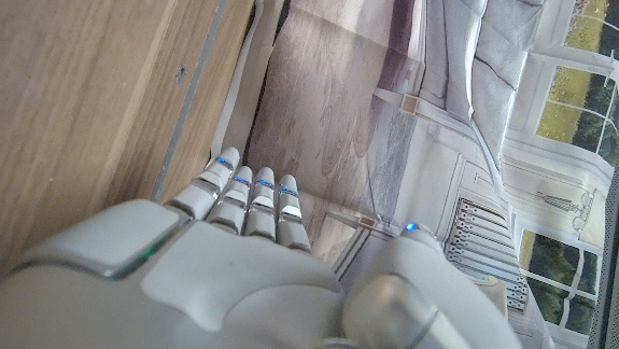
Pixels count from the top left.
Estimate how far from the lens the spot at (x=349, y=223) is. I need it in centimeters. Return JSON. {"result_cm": 36.1}
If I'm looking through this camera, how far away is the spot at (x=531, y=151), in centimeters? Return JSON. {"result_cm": 55.4}
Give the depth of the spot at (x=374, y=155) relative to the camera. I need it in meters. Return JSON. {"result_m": 0.368}
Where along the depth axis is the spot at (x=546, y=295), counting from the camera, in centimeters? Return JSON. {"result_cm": 54.3}
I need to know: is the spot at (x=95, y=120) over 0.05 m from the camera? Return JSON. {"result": true}
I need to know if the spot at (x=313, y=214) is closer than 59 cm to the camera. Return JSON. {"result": true}
